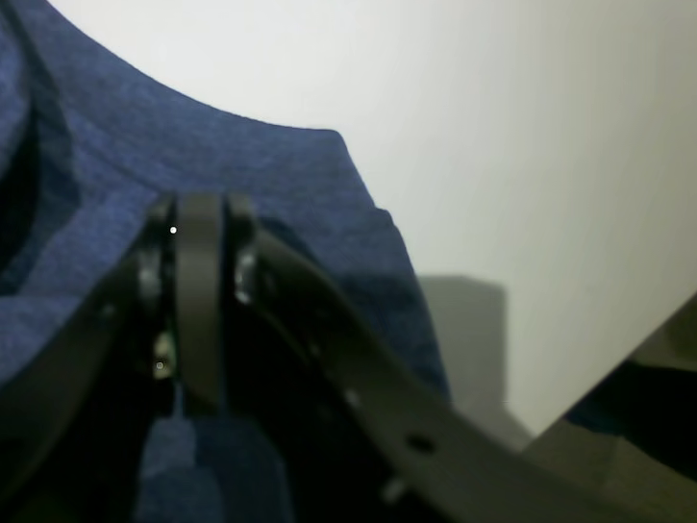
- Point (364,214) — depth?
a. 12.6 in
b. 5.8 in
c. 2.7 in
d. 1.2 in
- b
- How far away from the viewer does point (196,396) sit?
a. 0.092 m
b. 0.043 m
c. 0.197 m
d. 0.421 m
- a
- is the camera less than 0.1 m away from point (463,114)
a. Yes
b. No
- b
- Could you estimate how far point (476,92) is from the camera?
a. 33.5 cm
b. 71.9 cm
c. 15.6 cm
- c
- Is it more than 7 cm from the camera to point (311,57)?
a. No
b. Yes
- b
